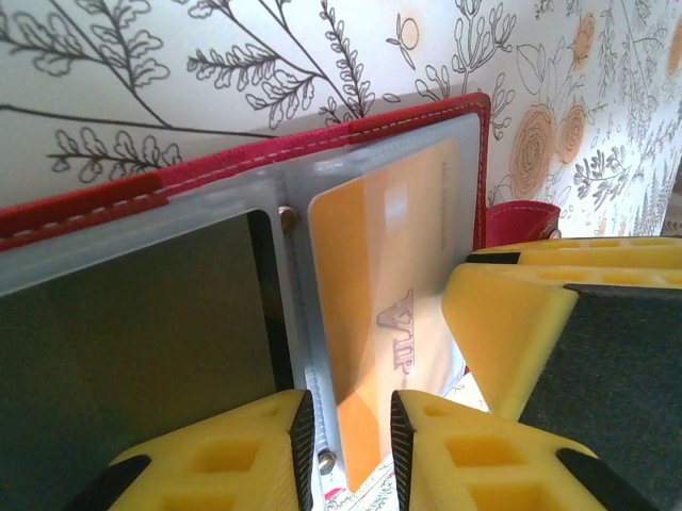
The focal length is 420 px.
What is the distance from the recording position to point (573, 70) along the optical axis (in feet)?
0.57

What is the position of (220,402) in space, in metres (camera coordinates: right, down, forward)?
(-0.023, 0.027, 0.077)

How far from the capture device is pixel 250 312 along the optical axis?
7.6cm

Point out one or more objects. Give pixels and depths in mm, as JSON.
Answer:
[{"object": "orange card", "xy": [384, 309], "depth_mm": 101}]

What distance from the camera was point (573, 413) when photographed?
3.34 inches

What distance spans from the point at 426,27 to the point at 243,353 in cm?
9.0

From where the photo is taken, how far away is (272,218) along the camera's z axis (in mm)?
75

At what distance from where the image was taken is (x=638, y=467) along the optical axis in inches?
3.18

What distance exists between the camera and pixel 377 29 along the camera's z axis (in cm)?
9.3

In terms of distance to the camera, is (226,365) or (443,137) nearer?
(226,365)

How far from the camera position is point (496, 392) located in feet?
0.31

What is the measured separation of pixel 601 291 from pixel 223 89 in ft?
0.26

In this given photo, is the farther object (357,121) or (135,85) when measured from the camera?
(357,121)

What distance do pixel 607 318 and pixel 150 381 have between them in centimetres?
8.3

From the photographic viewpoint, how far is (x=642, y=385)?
7.8 cm

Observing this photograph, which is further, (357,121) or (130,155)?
(357,121)

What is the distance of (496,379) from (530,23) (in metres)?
0.12

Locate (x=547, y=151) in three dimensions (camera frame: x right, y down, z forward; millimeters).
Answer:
(86, -44, 175)
